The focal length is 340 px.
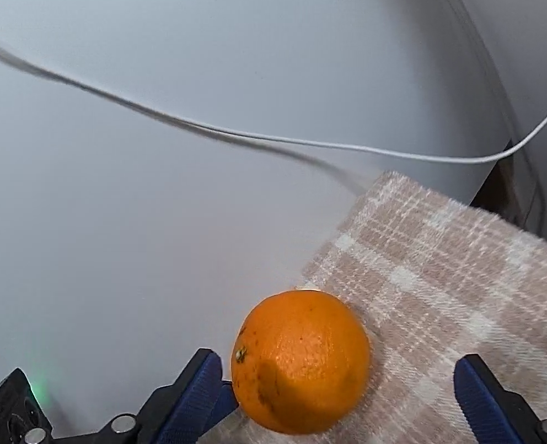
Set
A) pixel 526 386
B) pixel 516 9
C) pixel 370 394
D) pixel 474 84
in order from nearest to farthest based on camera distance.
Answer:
pixel 526 386
pixel 370 394
pixel 516 9
pixel 474 84

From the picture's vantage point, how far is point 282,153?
201 mm

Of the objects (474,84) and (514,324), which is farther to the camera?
(474,84)

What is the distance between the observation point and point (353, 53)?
7.79 inches

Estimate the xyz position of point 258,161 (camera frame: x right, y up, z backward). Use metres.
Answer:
(-0.009, 0.035, -0.197)

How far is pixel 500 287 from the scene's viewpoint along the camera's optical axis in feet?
0.397

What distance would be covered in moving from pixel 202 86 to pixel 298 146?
0.070 m

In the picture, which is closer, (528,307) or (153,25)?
(528,307)

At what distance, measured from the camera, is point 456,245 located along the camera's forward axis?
0.149 m

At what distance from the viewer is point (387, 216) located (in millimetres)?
192

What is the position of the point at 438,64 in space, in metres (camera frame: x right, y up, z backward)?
(0.123, 0.131, -0.227)

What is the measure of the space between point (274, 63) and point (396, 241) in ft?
0.406

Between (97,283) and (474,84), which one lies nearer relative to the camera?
(97,283)

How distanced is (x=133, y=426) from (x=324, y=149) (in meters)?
0.186

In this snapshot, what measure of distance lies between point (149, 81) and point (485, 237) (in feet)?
0.607

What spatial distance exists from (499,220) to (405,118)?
11.6cm

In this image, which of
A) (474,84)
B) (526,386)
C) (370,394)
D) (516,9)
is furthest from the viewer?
(474,84)

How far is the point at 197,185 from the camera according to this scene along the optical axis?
185 millimetres

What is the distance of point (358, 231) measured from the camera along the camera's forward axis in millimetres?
204

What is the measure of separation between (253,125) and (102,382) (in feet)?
0.617

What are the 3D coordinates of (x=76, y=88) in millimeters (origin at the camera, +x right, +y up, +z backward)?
(-102, 69, -142)

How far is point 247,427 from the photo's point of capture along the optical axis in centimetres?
18.5

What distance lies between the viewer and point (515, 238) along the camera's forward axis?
128 mm
